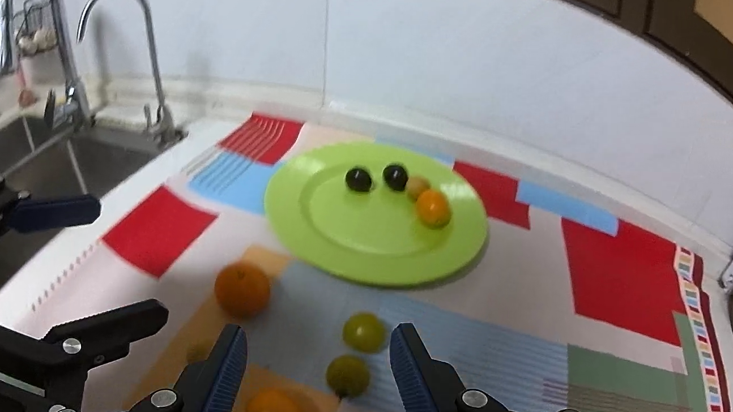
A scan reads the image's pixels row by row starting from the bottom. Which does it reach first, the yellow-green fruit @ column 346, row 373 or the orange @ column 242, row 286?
the yellow-green fruit

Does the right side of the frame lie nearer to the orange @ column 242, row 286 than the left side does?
no

